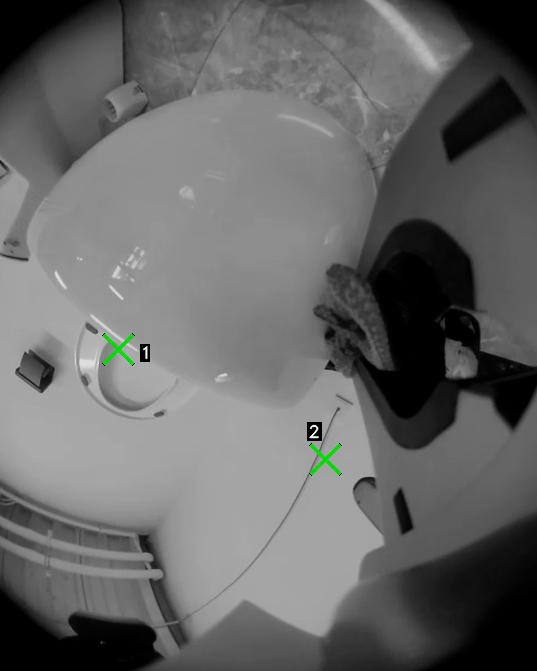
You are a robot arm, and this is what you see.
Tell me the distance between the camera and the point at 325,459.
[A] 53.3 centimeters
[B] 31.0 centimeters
A

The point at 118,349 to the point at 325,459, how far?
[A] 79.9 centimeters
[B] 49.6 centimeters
A

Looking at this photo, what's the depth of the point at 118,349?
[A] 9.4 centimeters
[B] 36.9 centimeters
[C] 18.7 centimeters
B

